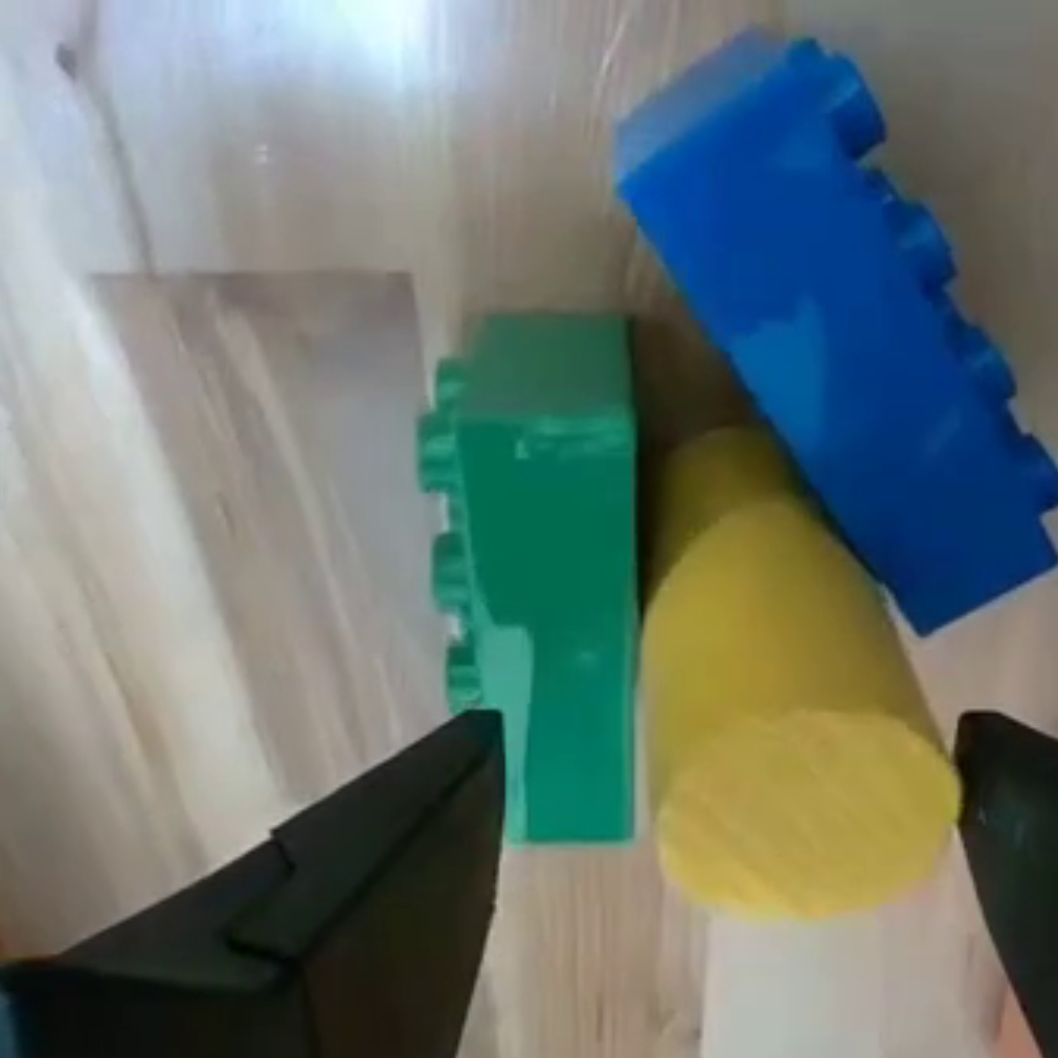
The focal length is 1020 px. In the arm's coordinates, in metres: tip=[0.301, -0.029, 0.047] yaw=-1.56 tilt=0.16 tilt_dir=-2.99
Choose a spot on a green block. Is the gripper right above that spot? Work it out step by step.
Green block: pixel (538, 598)
Where the gripper would land: (734, 751)
Error right in the image ≈ -0.022 m
Error up in the image ≈ 0.012 m
Image right, in the arm's axes = (cos(yaw), sin(yaw)) = (cos(-1.56), sin(-1.56)) = (0.011, -1.000)
Image up, in the arm's axes = (-sin(yaw), cos(yaw)) = (1.000, 0.011)
Move = error right × image right + error up × image up = -0.022 × (0.011, -1.000) + 0.012 × (1.000, 0.011) = (0.012, 0.022) m
Target = tip + move = (0.301, -0.029) + (0.012, 0.022) = (0.313, -0.007) m
Length of the move = √(0.012² + 0.022²) = 0.025 m
Lined up (within 0.02 m)? 0.025 ≥ 0.02, so no
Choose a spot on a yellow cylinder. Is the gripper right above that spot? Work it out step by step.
Yellow cylinder: pixel (773, 707)
Where the gripper would land: (734, 751)
Error right in the image ≈ 0.001 m
Error up in the image ≈ 0.015 m
Image right, in the arm's axes = (cos(yaw), sin(yaw)) = (cos(-1.56), sin(-1.56)) = (0.011, -1.000)
Image up, in the arm's axes = (-sin(yaw), cos(yaw)) = (1.000, 0.011)
Move = error right × image right + error up × image up = 0.001 × (0.011, -1.000) + 0.015 × (1.000, 0.011) = (0.015, -0.001) m
Target = tip + move = (0.301, -0.029) + (0.015, -0.001) = (0.316, -0.030) m
Length of the move = √(0.015² + (-0.001)²) = 0.015 m
Lined up (within 0.02 m)? 0.015 < 0.02, so yes
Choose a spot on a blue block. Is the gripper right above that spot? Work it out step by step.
Blue block: pixel (836, 315)
Where the gripper would land: (734, 751)
Error right in the image ≈ 0.008 m
Error up in the image ≈ 0.044 m
Image right, in the arm's axes = (cos(yaw), sin(yaw)) = (cos(-1.56), sin(-1.56)) = (0.011, -1.000)
Image up, in the arm's axes = (-sin(yaw), cos(yaw)) = (1.000, 0.011)
Move = error right × image right + error up × image up = 0.008 × (0.011, -1.000) + 0.044 × (1.000, 0.011) = (0.044, -0.008) m
Target = tip + move = (0.301, -0.029) + (0.044, -0.008) = (0.345, -0.037) m
Length of the move = √(0.044² + (-0.008)²) = 0.045 m
Lined up (within 0.02 m)? 0.045 ≥ 0.02, so no
